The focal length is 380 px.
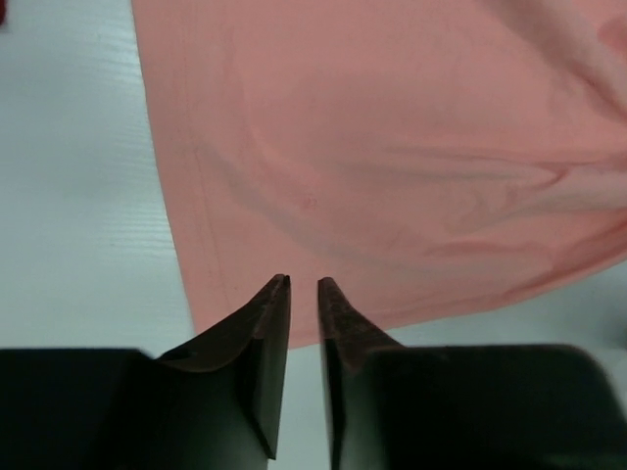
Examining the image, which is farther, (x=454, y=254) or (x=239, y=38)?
(x=454, y=254)

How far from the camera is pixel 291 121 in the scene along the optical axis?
0.206 meters

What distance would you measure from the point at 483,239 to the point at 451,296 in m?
0.042

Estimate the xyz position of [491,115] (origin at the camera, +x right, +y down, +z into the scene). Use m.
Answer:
(0.098, -0.070, 0.212)

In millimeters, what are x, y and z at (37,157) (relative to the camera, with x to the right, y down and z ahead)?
(-147, -44, 200)

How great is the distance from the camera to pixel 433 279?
24.4cm

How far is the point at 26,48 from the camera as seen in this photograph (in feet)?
0.602

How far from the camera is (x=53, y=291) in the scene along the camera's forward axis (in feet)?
0.742

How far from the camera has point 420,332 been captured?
258mm

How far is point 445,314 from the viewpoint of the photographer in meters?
0.253

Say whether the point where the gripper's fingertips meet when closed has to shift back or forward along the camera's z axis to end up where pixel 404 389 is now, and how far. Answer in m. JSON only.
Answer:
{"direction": "back", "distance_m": 0.103}

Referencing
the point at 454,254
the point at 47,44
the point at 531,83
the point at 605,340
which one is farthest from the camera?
the point at 605,340

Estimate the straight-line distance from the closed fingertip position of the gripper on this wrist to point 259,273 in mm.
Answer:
89

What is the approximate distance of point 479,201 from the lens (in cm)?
22.9

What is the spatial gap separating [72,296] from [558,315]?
12.47 inches

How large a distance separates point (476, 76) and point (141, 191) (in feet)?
0.634

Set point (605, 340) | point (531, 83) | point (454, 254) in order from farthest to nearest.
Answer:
point (605, 340)
point (454, 254)
point (531, 83)

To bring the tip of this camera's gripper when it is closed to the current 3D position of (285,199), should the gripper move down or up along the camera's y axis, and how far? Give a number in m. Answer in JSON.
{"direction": "up", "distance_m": 0.040}

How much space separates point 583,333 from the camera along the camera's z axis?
27.0cm

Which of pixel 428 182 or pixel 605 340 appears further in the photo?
pixel 605 340

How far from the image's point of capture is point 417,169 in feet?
0.722

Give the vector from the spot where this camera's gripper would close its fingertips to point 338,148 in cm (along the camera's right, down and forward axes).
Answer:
(1.8, -6.7, 6.3)

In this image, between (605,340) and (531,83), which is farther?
(605,340)

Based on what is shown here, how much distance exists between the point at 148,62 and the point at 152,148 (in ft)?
0.139

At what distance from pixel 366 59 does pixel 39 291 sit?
0.229 metres

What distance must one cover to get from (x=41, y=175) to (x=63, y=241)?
0.124 ft

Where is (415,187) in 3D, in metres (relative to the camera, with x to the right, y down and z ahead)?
(0.058, -0.031, 0.224)
